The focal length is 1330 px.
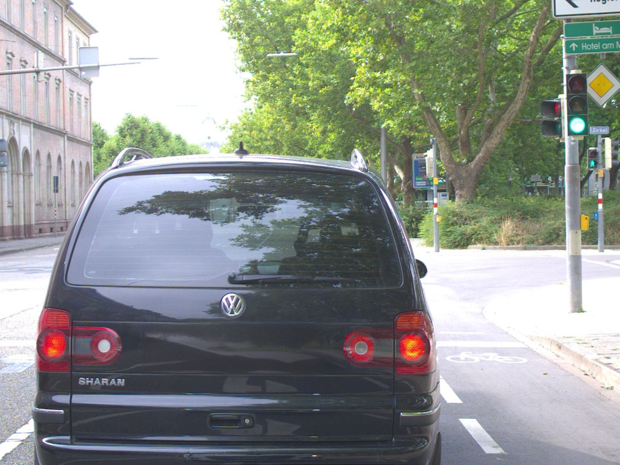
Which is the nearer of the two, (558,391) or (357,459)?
(357,459)

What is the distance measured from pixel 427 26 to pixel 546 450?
37497mm

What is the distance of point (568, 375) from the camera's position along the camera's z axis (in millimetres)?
12043

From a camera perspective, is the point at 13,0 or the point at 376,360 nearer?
the point at 376,360

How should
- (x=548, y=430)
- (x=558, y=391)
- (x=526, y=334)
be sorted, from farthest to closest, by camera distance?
1. (x=526, y=334)
2. (x=558, y=391)
3. (x=548, y=430)

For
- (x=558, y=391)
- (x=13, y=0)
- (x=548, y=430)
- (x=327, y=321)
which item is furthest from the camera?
(x=13, y=0)

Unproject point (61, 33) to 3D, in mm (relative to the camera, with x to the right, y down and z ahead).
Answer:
(-13650, -10867, 72784)

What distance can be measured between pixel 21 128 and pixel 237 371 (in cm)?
5829

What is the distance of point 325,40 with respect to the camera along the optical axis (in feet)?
185

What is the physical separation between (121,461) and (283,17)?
57.1 m

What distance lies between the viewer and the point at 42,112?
66970 mm

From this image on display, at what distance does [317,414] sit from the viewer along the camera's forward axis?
5.07 m

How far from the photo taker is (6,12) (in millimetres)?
58438

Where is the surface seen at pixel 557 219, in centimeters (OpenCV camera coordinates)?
(740, -38, 3978)

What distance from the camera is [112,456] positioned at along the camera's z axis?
5.17 metres

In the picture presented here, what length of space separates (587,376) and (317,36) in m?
45.8

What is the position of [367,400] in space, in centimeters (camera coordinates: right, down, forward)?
(22, 64, 512)

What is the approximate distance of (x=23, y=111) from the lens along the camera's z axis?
61462 mm

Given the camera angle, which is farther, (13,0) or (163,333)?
(13,0)

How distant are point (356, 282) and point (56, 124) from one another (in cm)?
6670

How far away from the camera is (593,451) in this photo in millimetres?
8440

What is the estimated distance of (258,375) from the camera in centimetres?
516

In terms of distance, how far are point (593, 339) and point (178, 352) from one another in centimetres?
951
